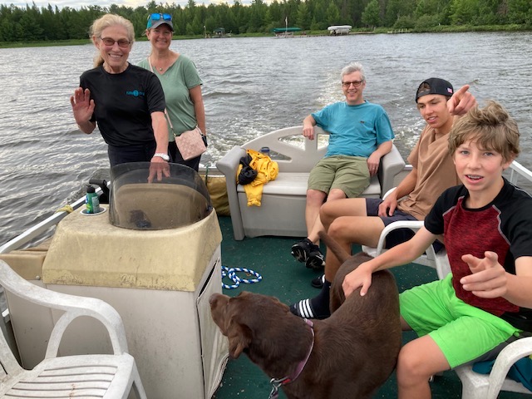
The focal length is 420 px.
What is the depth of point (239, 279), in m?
3.32
